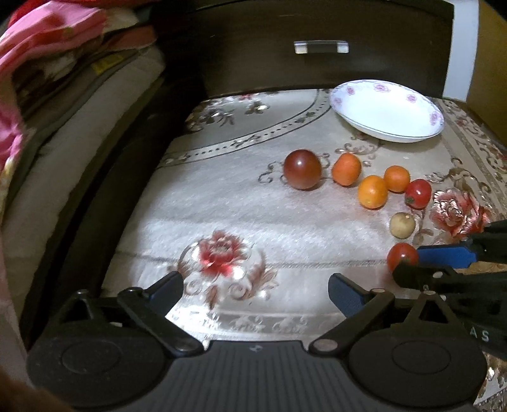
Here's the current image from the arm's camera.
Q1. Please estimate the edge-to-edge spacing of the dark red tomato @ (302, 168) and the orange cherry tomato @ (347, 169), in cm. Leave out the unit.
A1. 1.3

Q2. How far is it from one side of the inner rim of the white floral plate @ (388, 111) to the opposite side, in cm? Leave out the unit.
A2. 15.8

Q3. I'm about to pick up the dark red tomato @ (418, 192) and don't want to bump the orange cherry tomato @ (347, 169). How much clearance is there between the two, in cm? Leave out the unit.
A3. 5.2

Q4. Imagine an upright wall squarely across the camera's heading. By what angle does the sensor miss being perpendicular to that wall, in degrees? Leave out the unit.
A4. 41

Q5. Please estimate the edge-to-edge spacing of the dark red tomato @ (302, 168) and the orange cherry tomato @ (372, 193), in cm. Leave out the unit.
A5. 4.0

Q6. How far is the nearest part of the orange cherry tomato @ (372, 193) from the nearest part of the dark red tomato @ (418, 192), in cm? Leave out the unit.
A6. 2.2

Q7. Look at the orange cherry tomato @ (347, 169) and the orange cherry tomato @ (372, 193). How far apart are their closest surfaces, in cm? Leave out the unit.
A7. 1.2

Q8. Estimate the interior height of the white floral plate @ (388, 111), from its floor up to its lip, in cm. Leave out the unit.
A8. 3.0

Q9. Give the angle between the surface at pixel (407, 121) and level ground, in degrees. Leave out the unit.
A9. 8

